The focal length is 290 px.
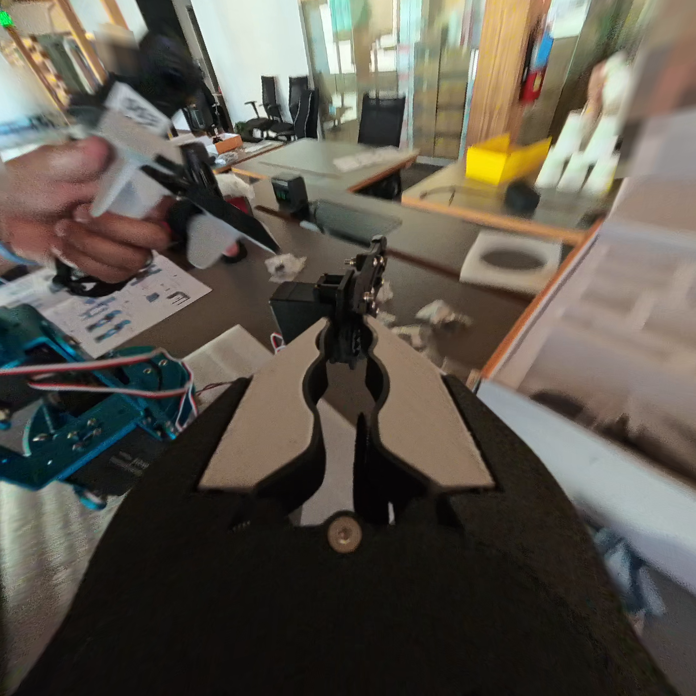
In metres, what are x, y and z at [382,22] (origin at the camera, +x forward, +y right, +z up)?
(3.477, 0.412, 3.879)

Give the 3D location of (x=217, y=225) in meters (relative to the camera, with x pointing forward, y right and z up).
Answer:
(0.238, -0.106, 0.100)

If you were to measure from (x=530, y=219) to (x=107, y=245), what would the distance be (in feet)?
4.035

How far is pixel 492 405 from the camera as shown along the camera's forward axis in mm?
217

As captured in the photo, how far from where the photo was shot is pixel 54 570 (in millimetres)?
231

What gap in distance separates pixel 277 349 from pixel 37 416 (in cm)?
21.9

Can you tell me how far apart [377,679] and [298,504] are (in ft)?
0.136

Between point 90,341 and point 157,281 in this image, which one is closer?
point 90,341

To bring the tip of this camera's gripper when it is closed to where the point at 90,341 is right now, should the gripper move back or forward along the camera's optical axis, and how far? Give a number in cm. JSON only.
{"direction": "forward", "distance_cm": 28.2}

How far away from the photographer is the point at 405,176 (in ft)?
12.615

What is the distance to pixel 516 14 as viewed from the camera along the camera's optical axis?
5.448ft

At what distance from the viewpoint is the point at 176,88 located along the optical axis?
0.239m

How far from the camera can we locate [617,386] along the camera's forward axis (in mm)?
244

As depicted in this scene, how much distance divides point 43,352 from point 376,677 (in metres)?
0.164

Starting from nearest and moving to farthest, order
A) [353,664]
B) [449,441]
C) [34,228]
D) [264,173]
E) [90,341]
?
[353,664] → [449,441] → [34,228] → [90,341] → [264,173]

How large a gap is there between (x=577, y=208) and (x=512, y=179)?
36.2 centimetres

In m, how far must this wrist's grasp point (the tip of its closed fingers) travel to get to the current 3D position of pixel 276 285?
0.359

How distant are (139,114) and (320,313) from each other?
25.2 centimetres

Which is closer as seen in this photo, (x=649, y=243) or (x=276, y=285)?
(x=649, y=243)

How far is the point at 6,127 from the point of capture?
14.494 ft

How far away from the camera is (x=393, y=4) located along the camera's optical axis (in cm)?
330.8

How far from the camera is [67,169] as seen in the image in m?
0.193

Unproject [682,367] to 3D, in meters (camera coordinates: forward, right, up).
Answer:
(0.219, 0.251, -0.015)

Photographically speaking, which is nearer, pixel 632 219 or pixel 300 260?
pixel 632 219

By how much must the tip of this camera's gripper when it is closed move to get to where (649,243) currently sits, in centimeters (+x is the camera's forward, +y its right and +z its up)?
(16.4, 32.6, 9.8)

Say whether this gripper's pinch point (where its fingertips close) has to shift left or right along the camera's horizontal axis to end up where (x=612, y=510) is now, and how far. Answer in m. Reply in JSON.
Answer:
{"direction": "right", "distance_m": 0.178}

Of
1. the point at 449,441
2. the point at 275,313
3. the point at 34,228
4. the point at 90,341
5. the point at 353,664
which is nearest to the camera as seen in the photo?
the point at 353,664
